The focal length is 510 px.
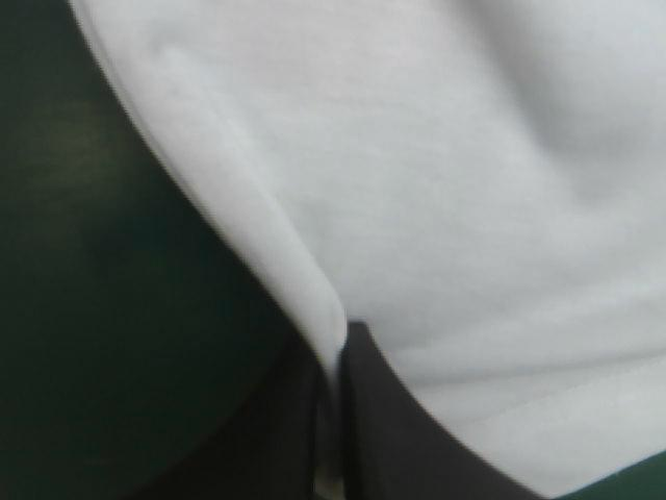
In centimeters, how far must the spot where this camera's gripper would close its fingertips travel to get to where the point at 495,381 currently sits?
4.1

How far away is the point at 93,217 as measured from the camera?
104mm

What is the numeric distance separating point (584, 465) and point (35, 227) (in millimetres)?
141

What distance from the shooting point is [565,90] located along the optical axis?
109mm

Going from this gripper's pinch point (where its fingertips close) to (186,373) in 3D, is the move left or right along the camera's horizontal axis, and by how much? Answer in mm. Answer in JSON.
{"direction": "left", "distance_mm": 34}

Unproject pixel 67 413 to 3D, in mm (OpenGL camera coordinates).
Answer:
(-61, -44, -122)

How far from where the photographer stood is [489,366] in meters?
0.126

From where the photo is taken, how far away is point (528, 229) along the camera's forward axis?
11.9 cm

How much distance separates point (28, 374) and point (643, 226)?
14.6 centimetres

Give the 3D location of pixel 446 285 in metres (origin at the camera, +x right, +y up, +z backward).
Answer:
(0.027, -0.014, -0.119)

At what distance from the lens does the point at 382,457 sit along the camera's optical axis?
0.067m

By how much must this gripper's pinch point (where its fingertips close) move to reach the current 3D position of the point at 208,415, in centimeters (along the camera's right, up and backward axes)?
(-3.0, -1.4, -0.3)

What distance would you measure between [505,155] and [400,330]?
4.6cm

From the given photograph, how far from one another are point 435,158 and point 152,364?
78 mm

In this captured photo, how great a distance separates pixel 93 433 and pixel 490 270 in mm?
102

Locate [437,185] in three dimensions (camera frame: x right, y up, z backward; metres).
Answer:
(0.024, 0.009, -0.115)

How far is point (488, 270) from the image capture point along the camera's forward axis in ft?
0.392

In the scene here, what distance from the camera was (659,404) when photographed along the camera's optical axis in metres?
0.134

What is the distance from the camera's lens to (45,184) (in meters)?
0.101

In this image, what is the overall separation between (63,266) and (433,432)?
8.0cm

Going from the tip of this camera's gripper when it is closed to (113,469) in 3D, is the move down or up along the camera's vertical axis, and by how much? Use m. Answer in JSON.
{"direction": "down", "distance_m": 0.029}

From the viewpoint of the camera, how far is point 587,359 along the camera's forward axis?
0.130 m
